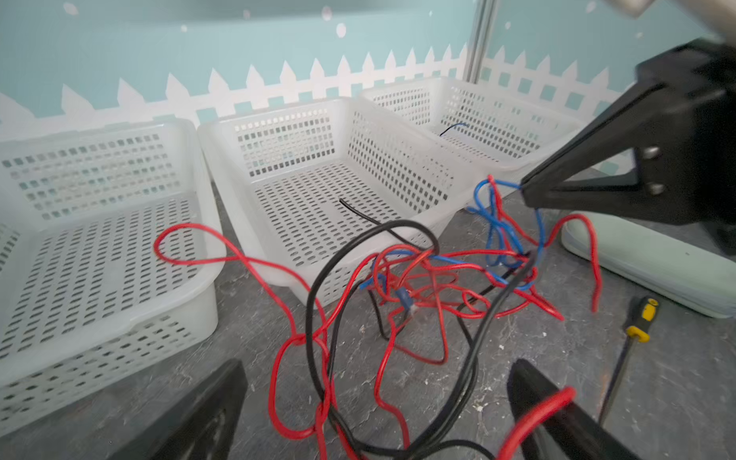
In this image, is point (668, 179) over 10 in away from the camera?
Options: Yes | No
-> No
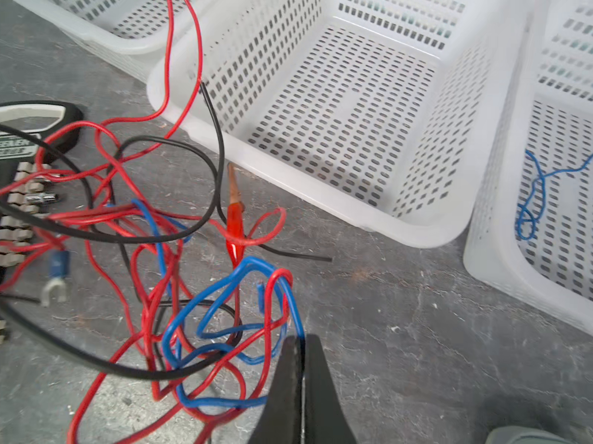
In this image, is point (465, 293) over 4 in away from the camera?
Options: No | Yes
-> Yes
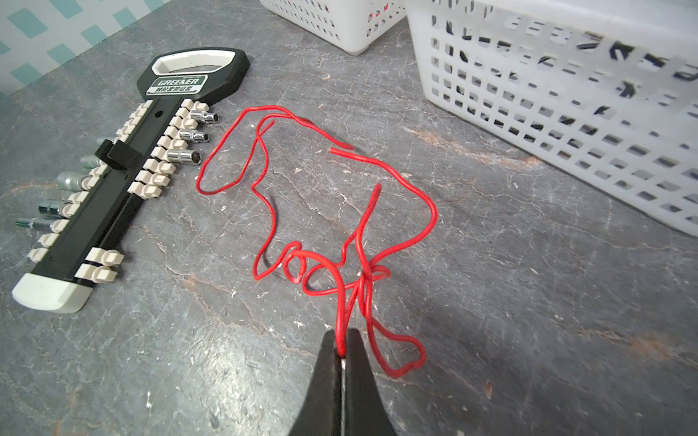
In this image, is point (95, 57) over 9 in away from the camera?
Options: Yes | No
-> Yes
